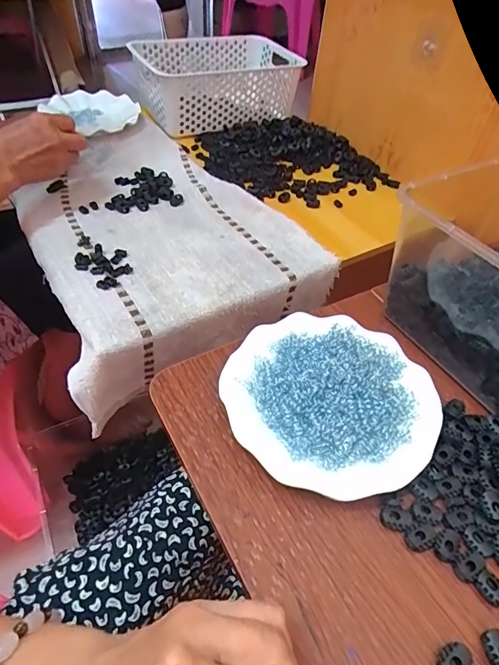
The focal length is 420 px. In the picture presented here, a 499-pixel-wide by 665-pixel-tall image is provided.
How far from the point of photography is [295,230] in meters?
0.607

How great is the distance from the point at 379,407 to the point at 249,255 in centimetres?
29.3

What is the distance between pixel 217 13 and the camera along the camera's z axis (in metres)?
2.228

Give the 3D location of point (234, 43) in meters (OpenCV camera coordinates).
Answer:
(-0.030, -0.591, 0.858)

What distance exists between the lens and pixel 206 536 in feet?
1.364

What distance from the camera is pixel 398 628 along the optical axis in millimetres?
282

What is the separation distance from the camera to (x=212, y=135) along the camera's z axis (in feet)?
2.610

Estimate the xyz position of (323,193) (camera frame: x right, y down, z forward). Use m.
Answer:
(0.121, -0.228, 0.689)

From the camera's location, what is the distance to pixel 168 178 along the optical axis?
663mm

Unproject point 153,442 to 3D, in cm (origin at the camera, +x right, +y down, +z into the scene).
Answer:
(-20.0, 23.0, 87.5)

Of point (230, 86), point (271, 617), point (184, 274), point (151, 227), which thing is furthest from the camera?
point (230, 86)

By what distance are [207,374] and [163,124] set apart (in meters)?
0.570

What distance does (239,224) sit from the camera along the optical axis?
61.2 centimetres

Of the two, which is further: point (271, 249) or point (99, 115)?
point (99, 115)

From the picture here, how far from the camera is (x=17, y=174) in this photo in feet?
1.717

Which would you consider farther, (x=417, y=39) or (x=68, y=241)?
(x=417, y=39)

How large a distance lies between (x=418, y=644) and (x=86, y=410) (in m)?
0.374

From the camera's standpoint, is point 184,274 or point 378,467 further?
point 184,274

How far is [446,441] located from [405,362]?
0.259 feet

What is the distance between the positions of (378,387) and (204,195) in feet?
1.366

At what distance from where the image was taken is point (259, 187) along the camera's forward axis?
68.5 cm

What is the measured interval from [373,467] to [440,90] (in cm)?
57.2

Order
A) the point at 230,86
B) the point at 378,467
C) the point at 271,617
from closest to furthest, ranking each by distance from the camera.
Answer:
the point at 271,617, the point at 378,467, the point at 230,86
